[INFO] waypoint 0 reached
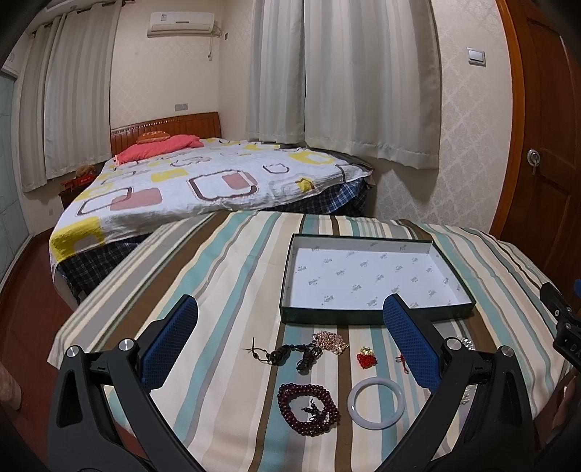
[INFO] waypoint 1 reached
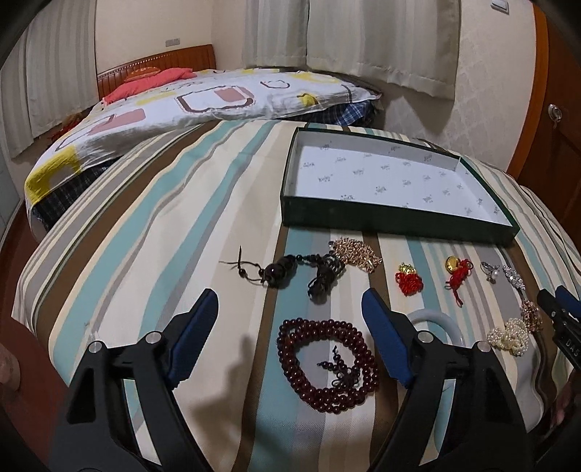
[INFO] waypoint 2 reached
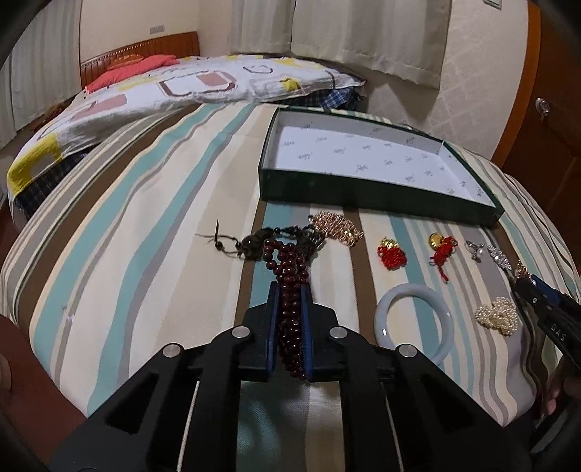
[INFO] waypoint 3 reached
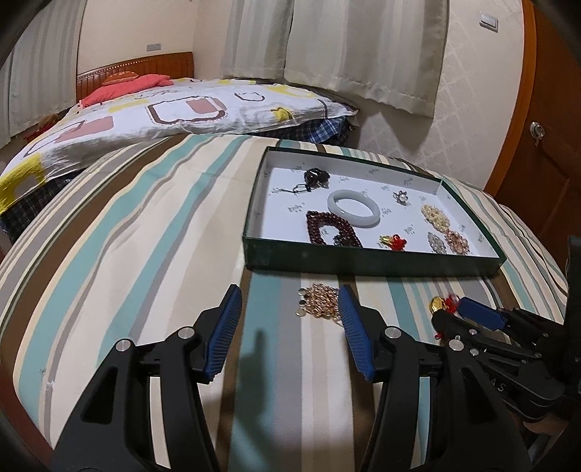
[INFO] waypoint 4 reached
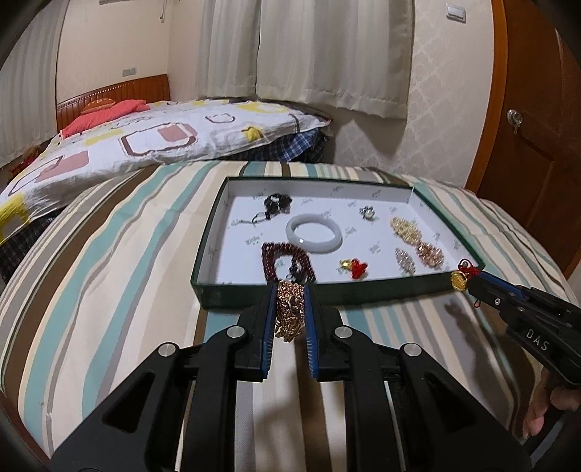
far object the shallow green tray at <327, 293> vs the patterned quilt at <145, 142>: the patterned quilt
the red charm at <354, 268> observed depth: 0.22 m
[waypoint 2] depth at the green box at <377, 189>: 0.20 m
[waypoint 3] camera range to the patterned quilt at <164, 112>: 0.53 m
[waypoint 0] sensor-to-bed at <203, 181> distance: 0.81 m
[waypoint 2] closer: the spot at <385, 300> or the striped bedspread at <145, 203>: the spot at <385, 300>
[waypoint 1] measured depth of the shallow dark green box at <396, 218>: 0.20 m
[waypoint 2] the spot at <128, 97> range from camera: 0.44 m
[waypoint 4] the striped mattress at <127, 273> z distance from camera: 0.20 m
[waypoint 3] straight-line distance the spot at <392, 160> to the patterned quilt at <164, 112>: 0.65 m
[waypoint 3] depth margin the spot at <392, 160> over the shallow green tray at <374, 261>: 0.26 m
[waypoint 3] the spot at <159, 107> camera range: 0.54 m
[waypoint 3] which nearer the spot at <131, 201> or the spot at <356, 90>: the spot at <131, 201>
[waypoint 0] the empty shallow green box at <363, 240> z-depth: 0.46 m
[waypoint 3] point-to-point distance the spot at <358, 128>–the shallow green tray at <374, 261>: 1.04 m
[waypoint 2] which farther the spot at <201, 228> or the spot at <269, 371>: the spot at <201, 228>
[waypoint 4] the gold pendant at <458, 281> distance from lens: 0.16 m
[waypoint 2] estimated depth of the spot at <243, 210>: 0.20 m
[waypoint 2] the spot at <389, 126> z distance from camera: 0.34 m
